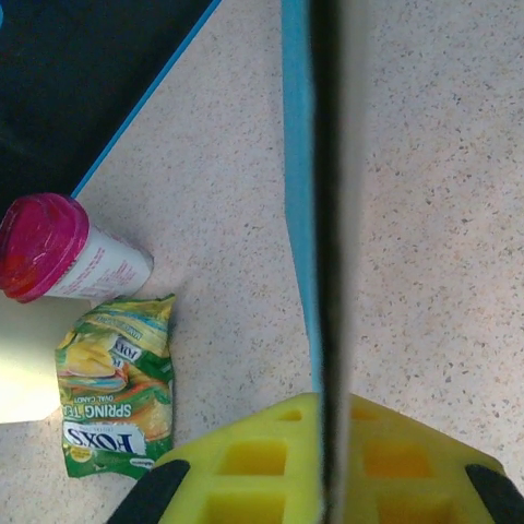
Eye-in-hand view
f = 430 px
the snack packet - width: 10.2 cm
true length of the snack packet: 15.1 cm
